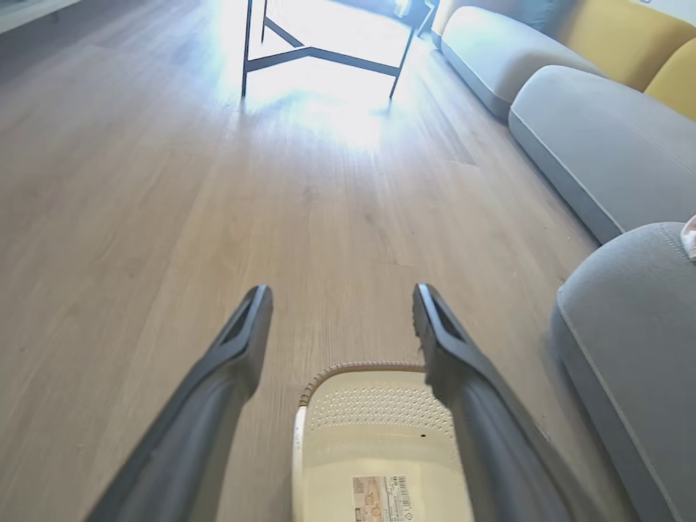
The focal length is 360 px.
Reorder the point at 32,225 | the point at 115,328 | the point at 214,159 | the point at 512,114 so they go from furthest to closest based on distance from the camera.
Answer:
1. the point at 512,114
2. the point at 214,159
3. the point at 32,225
4. the point at 115,328

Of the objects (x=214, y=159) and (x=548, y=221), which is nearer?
(x=214, y=159)

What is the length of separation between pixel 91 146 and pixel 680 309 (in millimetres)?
1239

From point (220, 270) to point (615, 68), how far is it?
2092mm

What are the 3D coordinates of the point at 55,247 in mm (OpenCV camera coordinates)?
(-548, -25, 655)

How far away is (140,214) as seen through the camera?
0.76 meters

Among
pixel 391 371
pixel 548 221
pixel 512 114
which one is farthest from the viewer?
pixel 512 114

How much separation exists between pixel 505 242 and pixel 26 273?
3.594ft

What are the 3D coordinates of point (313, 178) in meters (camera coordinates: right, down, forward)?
(-0.100, -0.236, 1.003)

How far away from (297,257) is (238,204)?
21.4 centimetres

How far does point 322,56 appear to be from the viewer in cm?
146.7

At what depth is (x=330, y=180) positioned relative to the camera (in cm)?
101.8

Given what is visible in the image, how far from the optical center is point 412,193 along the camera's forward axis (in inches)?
42.51

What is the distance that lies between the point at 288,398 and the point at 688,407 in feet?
1.84

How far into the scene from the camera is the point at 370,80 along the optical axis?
5.589ft

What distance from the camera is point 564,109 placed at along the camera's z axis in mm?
1281

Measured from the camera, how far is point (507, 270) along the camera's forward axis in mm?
925

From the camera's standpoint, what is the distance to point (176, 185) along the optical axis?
850 millimetres

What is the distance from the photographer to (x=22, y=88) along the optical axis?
0.98m

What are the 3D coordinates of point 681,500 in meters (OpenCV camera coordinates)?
(0.439, 0.317, 0.441)

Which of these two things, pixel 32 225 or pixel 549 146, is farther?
pixel 549 146

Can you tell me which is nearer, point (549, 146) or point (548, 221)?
point (548, 221)

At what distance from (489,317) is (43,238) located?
918 millimetres
